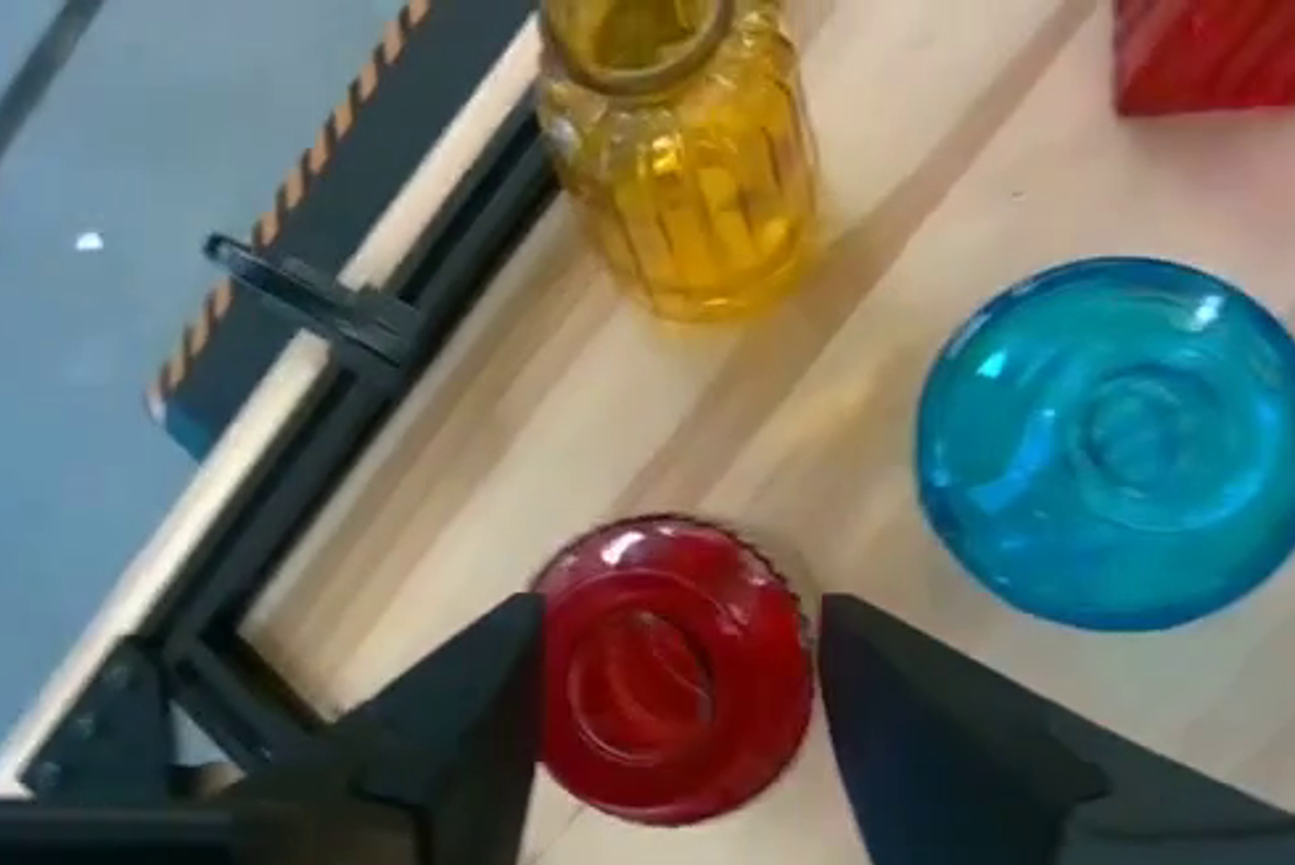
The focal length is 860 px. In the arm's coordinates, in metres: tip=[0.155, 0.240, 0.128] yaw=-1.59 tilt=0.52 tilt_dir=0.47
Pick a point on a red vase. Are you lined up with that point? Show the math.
Red vase: pixel (664, 670)
Going straight down, the gripper lands at: (713, 625)
Offset right in the image ≈ -0.008 m
Offset up in the image ≈ -0.006 m
Image right, in the arm's axes = (cos(yaw), sin(yaw)) = (cos(-1.59), sin(-1.59)) = (-0.019, -1.000)
Image up, in the arm's axes = (-sin(yaw), cos(yaw)) = (1.000, -0.019)
Move = offset right · image right + offset up · image up = -0.008 · (-0.019, -1.000) + (-0.006) · (1.000, -0.019) = (-0.006, 0.008) m
Goal = tip + move = (0.155, 0.240) + (-0.006, 0.008) = (0.149, 0.248) m
Length of the move = √((-0.006)² + 0.008²) = 0.010 m
Lined up (within 0.02 m)? 0.010 < 0.02, so yes
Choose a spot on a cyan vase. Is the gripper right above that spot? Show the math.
Cyan vase: pixel (1119, 437)
Going straight down, the gripper lands at: (713, 625)
Offset right in the image ≈ 0.063 m
Offset up in the image ≈ 0.030 m
Image right, in the arm's axes = (cos(yaw), sin(yaw)) = (cos(-1.59), sin(-1.59)) = (-0.019, -1.000)
Image up, in the arm's axes = (-sin(yaw), cos(yaw)) = (1.000, -0.019)
Move = offset right · image right + offset up · image up = 0.063 · (-0.019, -1.000) + 0.030 · (1.000, -0.019) = (0.029, -0.064) m
Goal = tip + move = (0.155, 0.240) + (0.029, -0.064) = (0.184, 0.176) m
Length of the move = √(0.029² + (-0.064)²) = 0.070 m
Lined up (within 0.02 m)? 0.070 ≥ 0.02, so no
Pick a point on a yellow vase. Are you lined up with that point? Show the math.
Yellow vase: pixel (677, 133)
Going straight down, the gripper lands at: (713, 625)
Offset right in the image ≈ -0.011 m
Offset up in the image ≈ 0.092 m
Image right, in the arm's axes = (cos(yaw), sin(yaw)) = (cos(-1.59), sin(-1.59)) = (-0.019, -1.000)
Image up, in the arm's axes = (-sin(yaw), cos(yaw)) = (1.000, -0.019)
Move = offset right · image right + offset up · image up = -0.011 · (-0.019, -1.000) + 0.092 · (1.000, -0.019) = (0.092, 0.009) m
Goal = tip + move = (0.155, 0.240) + (0.092, 0.009) = (0.247, 0.249) m
Length of the move = √(0.092² + 0.009²) = 0.092 m
Lined up (within 0.02 m)? 0.092 ≥ 0.02, so no
